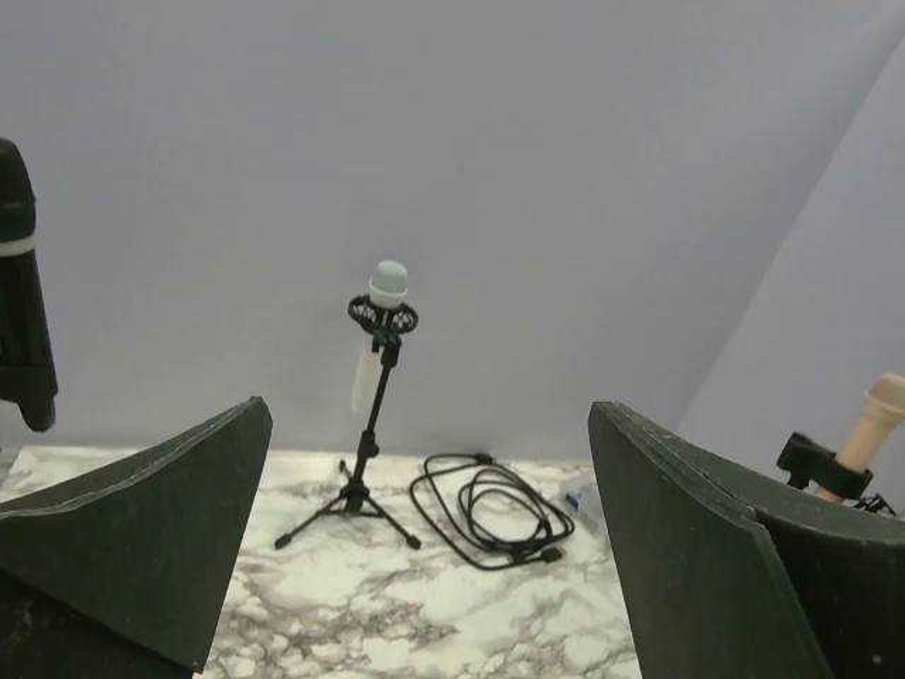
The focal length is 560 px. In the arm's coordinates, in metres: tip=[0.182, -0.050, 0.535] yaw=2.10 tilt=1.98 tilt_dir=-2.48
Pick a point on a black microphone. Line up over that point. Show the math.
Black microphone: pixel (26, 360)
Where the gripper would land: below the image
Error right in the image ≈ -0.283 m
Error up in the image ≈ 0.255 m
Image right, in the arm's axes = (cos(yaw), sin(yaw)) = (cos(2.10), sin(2.10)) = (-0.505, 0.863)
Image up, in the arm's axes = (-sin(yaw), cos(yaw)) = (-0.863, -0.505)
Move = error right × image right + error up × image up = -0.283 × (-0.505, 0.863) + 0.255 × (-0.863, -0.505) = (-0.077, -0.373) m
New position = tip + move = (0.182, -0.050) + (-0.077, -0.373) = (0.105, -0.423) m
Distance to move = √((-0.077)² + (-0.373)²) = 0.381 m
Lined up before the move (within 0.02 m)? 0.381 ≥ 0.02, so no
